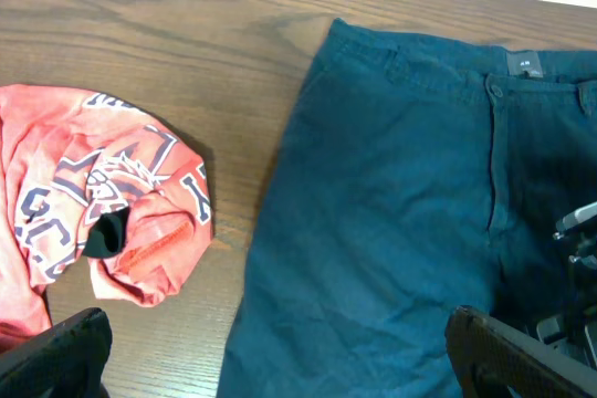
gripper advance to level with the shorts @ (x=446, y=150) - 29.3 cm
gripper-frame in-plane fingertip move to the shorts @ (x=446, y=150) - right 17.6 cm and down 4.9 cm
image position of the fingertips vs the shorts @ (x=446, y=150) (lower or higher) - lower
